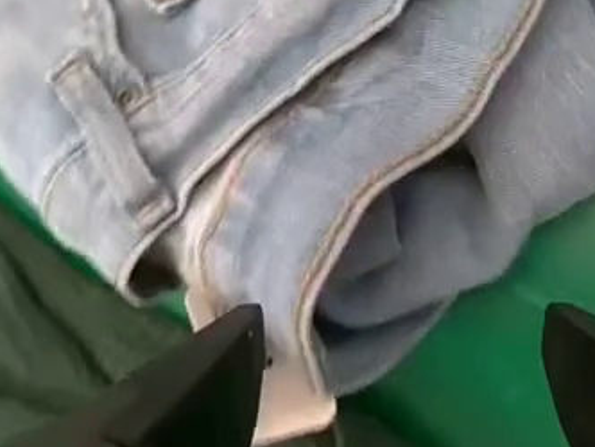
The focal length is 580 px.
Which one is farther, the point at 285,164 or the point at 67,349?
the point at 67,349

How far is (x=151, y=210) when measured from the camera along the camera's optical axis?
15.5cm

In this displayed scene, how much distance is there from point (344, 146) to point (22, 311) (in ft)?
0.492

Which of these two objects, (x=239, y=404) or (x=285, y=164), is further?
(x=285, y=164)

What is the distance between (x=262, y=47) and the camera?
0.149m

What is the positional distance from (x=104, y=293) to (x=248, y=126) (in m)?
0.107

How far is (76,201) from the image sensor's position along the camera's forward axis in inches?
6.58

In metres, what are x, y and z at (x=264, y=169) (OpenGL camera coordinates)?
(-0.008, 0.013, -0.144)

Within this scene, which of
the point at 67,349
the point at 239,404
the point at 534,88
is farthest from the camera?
the point at 67,349

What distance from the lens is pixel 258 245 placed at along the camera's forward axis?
0.140 meters

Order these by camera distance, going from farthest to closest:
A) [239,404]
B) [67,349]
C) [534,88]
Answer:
[67,349] > [534,88] > [239,404]

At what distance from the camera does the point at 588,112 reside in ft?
0.455

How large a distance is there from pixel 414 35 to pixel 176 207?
7.4 centimetres

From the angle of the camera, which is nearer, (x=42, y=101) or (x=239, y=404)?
(x=239, y=404)

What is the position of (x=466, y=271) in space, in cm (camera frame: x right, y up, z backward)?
(4.7, -1.3, -15.7)

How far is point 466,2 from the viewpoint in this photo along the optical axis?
5.33 inches

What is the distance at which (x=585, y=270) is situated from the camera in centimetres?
15.3

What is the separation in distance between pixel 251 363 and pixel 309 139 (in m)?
0.075

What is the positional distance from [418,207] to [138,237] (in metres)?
0.075

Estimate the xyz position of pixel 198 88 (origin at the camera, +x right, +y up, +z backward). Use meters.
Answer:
(-0.025, 0.035, -0.155)

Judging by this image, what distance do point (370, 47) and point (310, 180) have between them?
0.121 ft

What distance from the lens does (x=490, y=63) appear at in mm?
130

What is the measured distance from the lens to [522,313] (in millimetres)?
160
